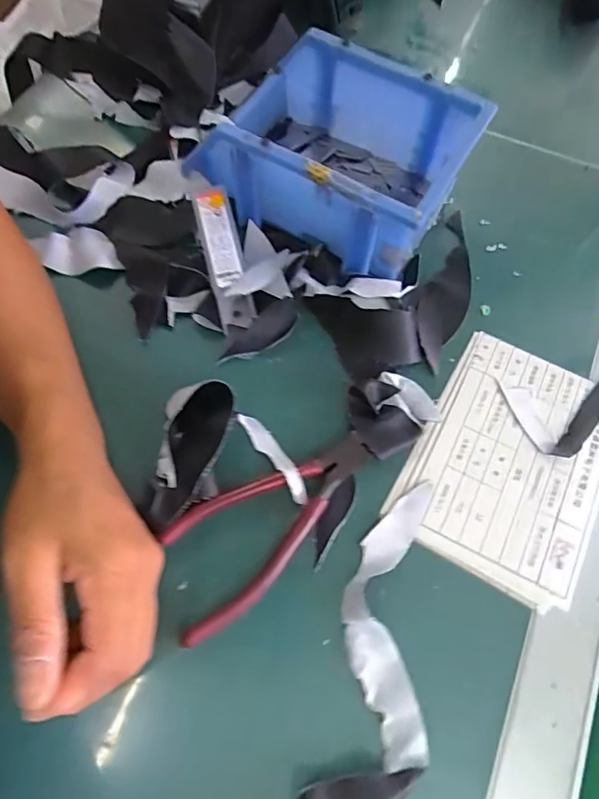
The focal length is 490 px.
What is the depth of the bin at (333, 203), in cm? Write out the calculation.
Endpoints: (219, 124), (430, 229)
True size ≈ 16.6 cm
Size in the image = √((430 - 219)² + (229 - 124)²) = 236 px
Depth = focal length × true size / size in the image = 490 × 16.6 / 236 = 34.5 cm
